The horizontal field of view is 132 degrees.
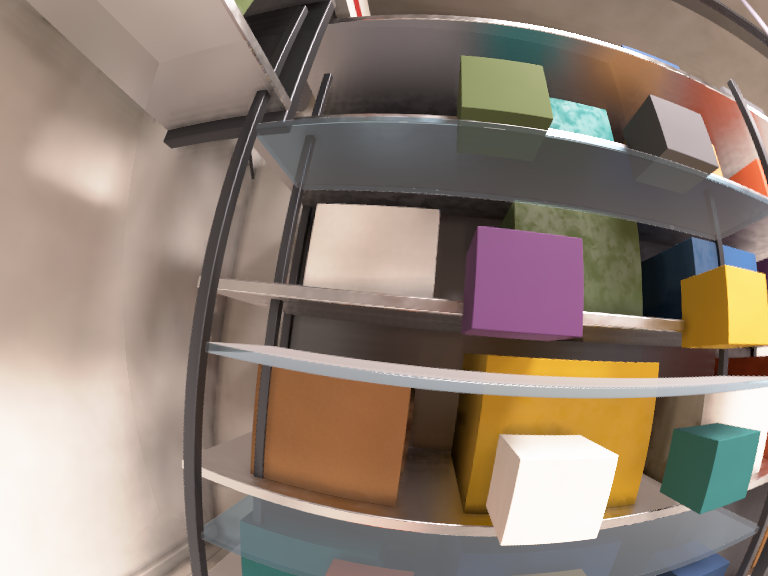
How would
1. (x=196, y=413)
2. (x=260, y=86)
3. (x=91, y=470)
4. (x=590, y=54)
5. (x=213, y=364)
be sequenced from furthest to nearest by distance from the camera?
(x=213, y=364) → (x=590, y=54) → (x=91, y=470) → (x=260, y=86) → (x=196, y=413)

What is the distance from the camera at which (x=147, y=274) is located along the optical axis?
89.9cm

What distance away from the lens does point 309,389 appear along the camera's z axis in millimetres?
688

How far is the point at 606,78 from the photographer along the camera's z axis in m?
0.84

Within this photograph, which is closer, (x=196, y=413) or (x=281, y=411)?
(x=196, y=413)

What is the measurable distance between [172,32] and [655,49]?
98.22 inches

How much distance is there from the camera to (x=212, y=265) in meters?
0.48

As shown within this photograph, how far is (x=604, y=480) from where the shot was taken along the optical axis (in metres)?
0.39

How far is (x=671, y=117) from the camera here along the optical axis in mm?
485

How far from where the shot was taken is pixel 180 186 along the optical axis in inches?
39.42

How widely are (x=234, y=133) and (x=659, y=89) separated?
4.657 ft

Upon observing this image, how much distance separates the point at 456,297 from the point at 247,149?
87.1 cm

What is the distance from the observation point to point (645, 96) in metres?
0.84

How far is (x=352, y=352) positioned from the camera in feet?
3.89

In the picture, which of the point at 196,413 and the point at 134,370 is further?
the point at 134,370

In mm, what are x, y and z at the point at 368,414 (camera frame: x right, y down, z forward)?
(-32, 265, 662)

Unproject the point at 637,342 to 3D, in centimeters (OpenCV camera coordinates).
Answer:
(88.5, 19.0, 91.6)

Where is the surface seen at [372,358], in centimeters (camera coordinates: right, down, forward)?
(-4.1, 25.3, 117.4)

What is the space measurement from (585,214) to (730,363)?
1.08 metres

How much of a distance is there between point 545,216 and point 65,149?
3.979 feet

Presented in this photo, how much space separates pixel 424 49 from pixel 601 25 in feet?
4.62

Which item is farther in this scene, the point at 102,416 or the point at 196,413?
the point at 102,416

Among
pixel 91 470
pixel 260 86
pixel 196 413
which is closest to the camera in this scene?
pixel 196 413
